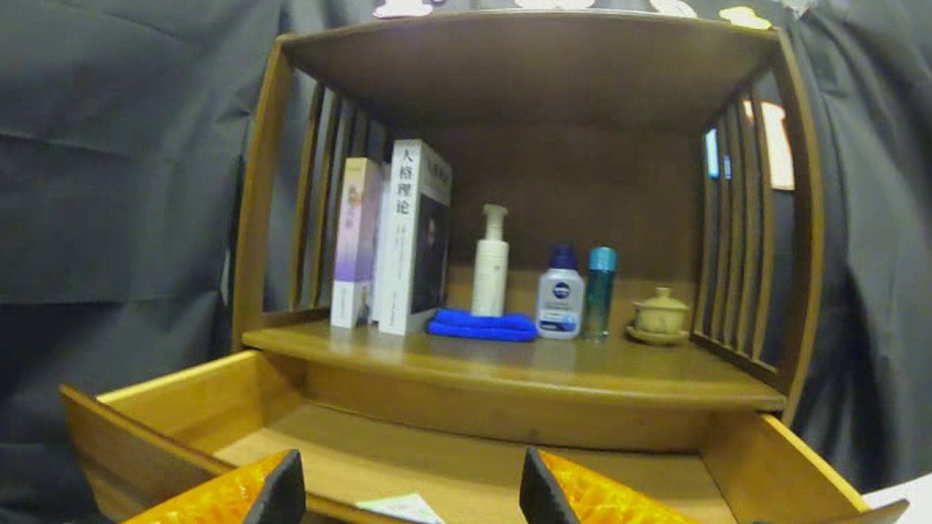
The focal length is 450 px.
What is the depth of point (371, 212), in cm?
55.8
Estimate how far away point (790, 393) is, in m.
0.269
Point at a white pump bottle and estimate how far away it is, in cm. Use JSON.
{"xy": [490, 250], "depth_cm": 59.7}
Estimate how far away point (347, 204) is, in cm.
54.2
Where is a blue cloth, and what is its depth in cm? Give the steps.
Position in the image: (453, 325)
Opposite edges: (430, 321), (535, 329)
Size in the image = sqrt((535 - 430)^2 + (329 - 321)^2) = 105 px
Real size ≈ 12.9 cm
Distance = focal length * real size / size in the image = 450 * 12.9 / 105 = 55.3 cm
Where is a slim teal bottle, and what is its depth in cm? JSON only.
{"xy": [599, 284], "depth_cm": 56.1}
